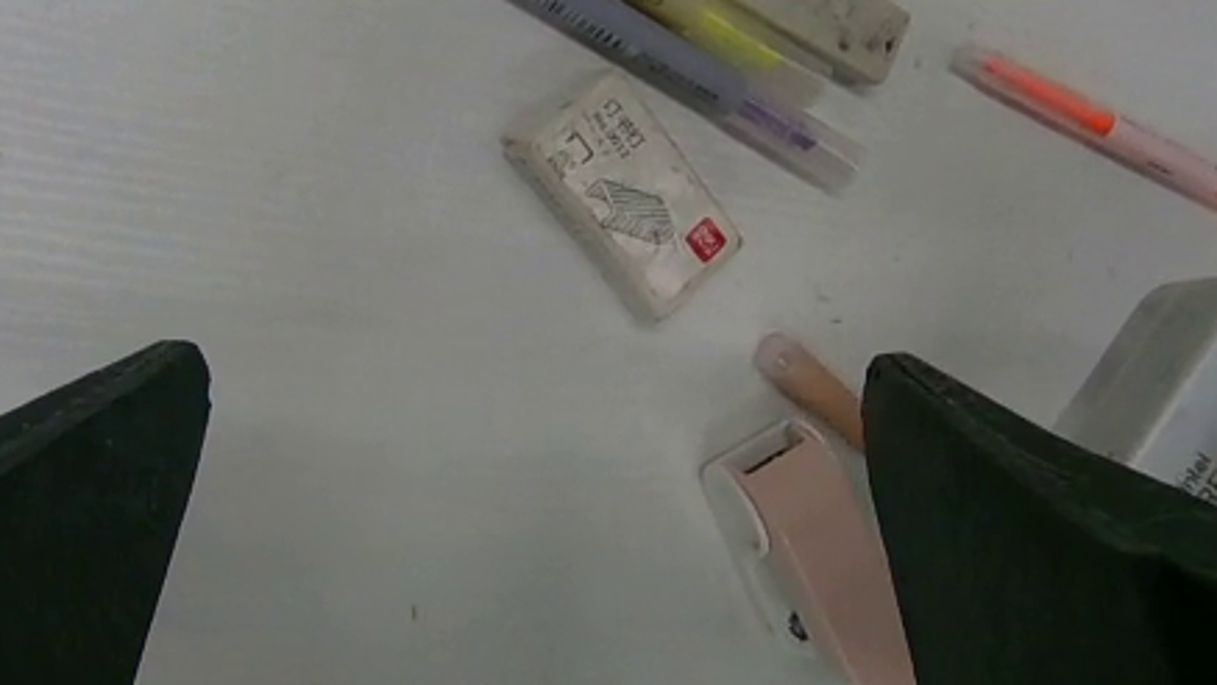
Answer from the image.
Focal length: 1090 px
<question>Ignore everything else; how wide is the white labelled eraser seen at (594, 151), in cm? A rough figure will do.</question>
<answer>approximately 3 centimeters</answer>
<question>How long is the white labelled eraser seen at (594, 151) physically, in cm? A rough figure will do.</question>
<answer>approximately 5 centimeters</answer>
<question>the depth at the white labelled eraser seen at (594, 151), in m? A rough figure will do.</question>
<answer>approximately 0.25 meters</answer>
